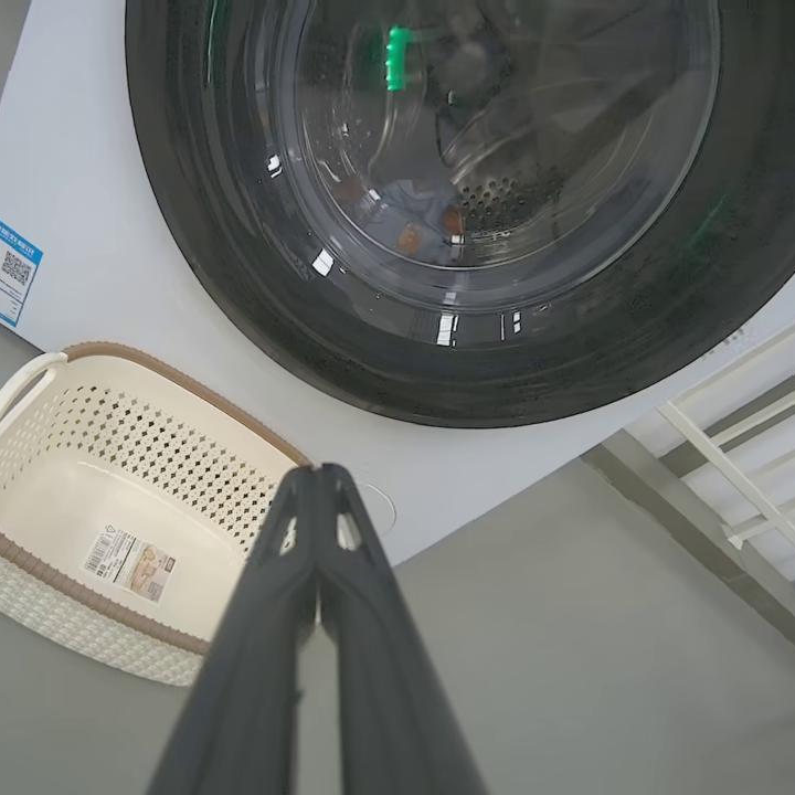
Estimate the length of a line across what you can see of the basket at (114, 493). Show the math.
Actual size ≈ 23.4 cm
Opposite edges: (42, 633), (178, 372)
Size in the image = √((178 − 42)² + (633 − 372)²) = 294 px
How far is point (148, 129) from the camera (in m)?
0.377
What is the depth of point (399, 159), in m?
0.409
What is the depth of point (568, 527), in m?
1.106
